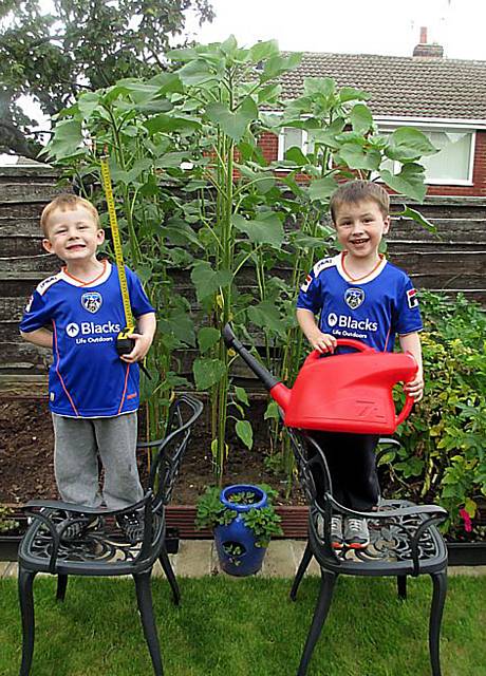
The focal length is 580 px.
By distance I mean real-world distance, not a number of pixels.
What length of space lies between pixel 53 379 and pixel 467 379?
1.64m

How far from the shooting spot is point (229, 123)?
1.68 metres

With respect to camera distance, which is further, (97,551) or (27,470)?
(27,470)

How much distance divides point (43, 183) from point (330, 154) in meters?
1.76

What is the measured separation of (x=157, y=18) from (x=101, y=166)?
151 inches

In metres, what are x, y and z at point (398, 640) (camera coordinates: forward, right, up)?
(1.84, 0.49, -0.96)

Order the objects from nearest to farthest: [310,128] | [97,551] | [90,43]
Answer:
1. [97,551]
2. [310,128]
3. [90,43]

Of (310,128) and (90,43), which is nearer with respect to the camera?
(310,128)

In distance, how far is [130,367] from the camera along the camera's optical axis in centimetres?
174

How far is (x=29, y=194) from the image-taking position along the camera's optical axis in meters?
3.15

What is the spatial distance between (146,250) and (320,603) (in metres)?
1.77

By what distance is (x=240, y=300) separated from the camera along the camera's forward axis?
2.41 m

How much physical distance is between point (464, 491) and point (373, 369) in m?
0.93

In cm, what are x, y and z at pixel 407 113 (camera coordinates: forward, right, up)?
(981, 277, 378)

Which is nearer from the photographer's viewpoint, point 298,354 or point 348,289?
point 348,289

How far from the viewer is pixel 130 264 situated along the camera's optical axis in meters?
2.22

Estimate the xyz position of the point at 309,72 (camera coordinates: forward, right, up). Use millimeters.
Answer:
(10359, 1175, 4729)

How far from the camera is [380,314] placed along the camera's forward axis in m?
1.71

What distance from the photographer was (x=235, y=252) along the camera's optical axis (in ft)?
9.67

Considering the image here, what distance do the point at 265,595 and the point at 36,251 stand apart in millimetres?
2171

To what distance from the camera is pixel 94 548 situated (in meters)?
1.61

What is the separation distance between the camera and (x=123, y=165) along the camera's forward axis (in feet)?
6.30

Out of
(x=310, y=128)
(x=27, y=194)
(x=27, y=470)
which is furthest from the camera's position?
(x=27, y=194)
